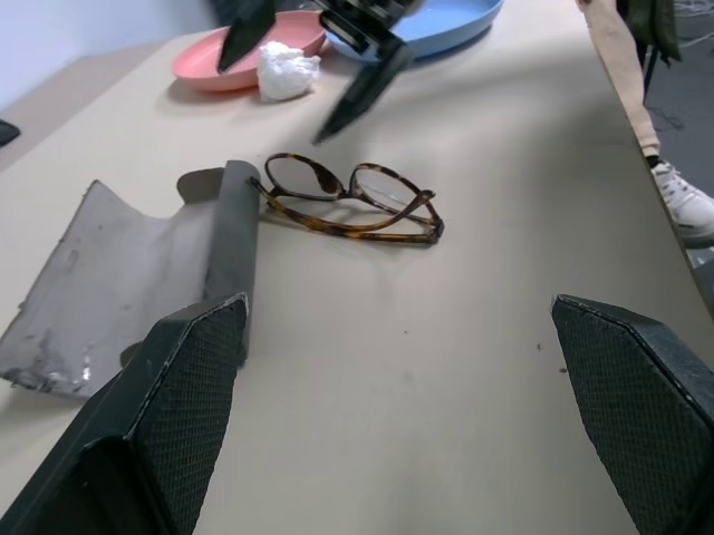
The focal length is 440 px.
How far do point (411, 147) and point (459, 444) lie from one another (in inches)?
8.63

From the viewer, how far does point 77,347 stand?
0.236 m

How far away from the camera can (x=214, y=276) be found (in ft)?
0.729

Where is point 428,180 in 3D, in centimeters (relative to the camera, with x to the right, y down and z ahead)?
(4.6, -5.9, 28.7)

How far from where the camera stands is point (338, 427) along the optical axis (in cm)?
18.1

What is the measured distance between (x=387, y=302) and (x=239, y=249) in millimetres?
91

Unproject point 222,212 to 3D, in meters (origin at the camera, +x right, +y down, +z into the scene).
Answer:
(-0.080, -0.034, 0.261)

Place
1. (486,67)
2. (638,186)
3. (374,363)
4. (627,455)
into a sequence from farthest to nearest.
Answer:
(486,67)
(638,186)
(374,363)
(627,455)

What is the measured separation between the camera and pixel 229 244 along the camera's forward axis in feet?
0.806

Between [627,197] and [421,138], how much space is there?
0.478 ft

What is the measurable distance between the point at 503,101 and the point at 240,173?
20.8 cm

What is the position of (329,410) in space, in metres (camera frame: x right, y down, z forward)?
(-0.012, 0.060, 0.187)

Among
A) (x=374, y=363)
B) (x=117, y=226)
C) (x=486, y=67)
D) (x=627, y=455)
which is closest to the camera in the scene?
(x=627, y=455)

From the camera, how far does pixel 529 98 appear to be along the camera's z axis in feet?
1.104

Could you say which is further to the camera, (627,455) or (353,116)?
(353,116)

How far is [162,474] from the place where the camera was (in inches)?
2.44

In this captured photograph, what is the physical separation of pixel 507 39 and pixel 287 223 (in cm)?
30.9

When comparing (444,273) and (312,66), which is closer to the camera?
(444,273)

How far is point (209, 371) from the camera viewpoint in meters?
0.079

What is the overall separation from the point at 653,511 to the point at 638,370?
2.1cm

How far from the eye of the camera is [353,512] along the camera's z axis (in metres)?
0.156

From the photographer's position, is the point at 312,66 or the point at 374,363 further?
the point at 312,66

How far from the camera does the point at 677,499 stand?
6.2cm
